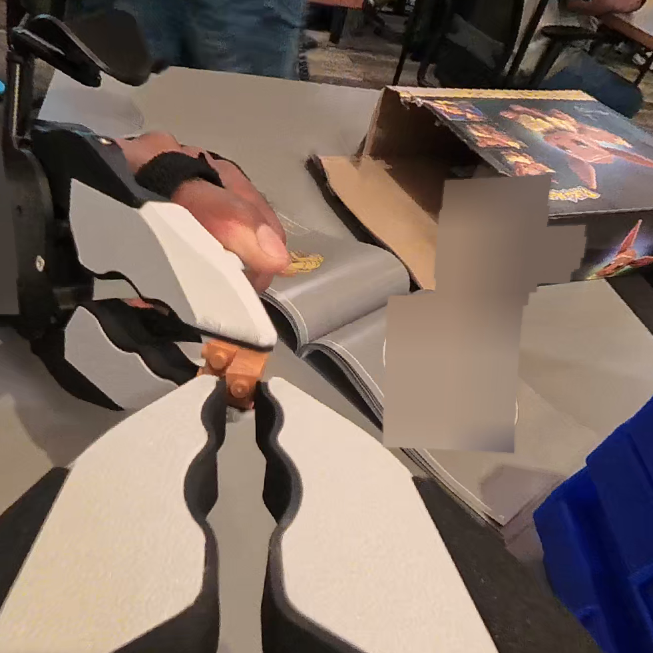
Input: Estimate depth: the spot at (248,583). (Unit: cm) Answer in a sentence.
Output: In camera coordinates, the spot at (248,583) has a depth of 25.4 cm.
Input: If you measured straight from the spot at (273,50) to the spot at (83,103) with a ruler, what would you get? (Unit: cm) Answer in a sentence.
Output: Between the spot at (273,50) and the spot at (83,103), the distance is 60.4 cm.
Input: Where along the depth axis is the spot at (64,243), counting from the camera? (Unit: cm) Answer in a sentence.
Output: From where the picture was taken, the spot at (64,243) is about 19.4 cm away.
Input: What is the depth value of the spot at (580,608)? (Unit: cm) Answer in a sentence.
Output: The range from the camera to the spot at (580,608) is 25.0 cm.
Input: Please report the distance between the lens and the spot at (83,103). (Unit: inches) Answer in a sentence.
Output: The spot at (83,103) sits 25.7 in from the camera.
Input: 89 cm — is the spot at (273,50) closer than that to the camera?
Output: no
